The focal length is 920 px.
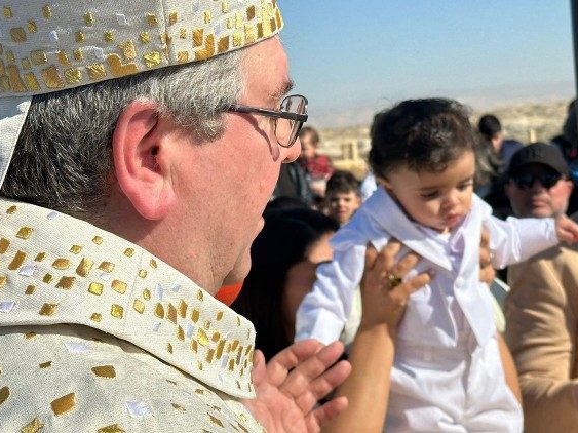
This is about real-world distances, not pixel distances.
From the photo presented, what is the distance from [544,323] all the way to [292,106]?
2087mm

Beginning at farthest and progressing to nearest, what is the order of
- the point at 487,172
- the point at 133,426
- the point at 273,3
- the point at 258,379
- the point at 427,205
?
the point at 487,172 > the point at 427,205 > the point at 258,379 > the point at 273,3 > the point at 133,426

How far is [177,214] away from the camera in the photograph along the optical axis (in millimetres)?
1386

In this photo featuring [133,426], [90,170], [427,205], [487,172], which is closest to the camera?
[133,426]

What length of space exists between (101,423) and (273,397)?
1.09m

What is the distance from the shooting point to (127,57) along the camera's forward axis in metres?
1.34

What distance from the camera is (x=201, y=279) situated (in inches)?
57.0

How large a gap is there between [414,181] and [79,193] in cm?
207

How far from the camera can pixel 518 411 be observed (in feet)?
10.7

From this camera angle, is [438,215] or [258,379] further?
[438,215]

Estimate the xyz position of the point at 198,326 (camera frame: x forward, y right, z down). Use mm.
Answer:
(1329, -129, 158)

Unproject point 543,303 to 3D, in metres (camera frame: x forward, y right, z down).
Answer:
(3.40, 0.95, 0.32)

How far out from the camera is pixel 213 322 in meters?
1.36

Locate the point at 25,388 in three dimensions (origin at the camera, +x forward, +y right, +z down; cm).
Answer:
(109, -31, 20)

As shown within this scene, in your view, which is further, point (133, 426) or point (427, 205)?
point (427, 205)

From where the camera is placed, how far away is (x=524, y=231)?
11.6 feet

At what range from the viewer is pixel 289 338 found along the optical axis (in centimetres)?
342

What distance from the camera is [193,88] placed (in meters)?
1.39

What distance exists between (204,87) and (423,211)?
1.97 m

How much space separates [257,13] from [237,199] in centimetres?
31

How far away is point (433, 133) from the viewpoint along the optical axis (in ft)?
10.7

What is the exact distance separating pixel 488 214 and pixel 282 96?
2191 millimetres

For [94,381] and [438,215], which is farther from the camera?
[438,215]
